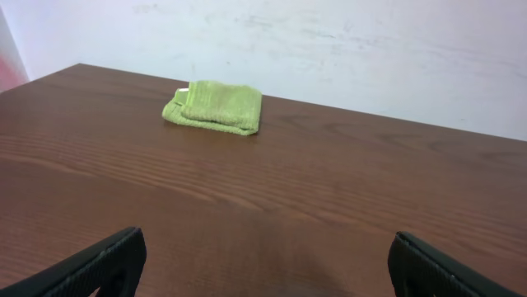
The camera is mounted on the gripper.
[INFO] fingers to the cloth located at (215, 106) forward along the approach axis: 396 millimeters
[INFO] the cloth L/R of the fingertips: left
